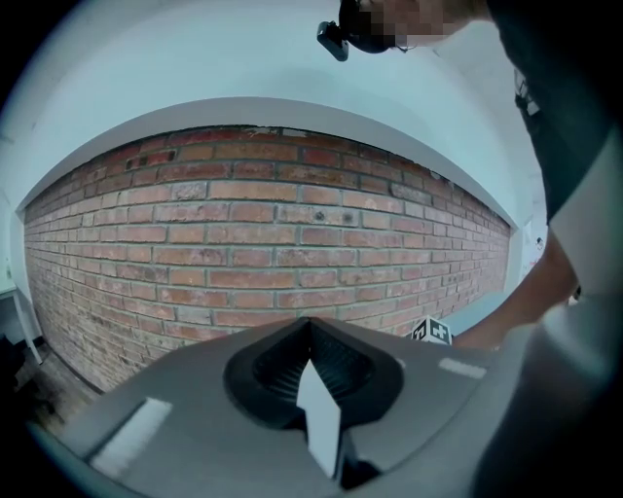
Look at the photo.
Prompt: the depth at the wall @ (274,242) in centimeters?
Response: 37.4

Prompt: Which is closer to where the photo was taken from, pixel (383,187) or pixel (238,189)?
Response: pixel (238,189)

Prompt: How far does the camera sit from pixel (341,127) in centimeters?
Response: 31.0

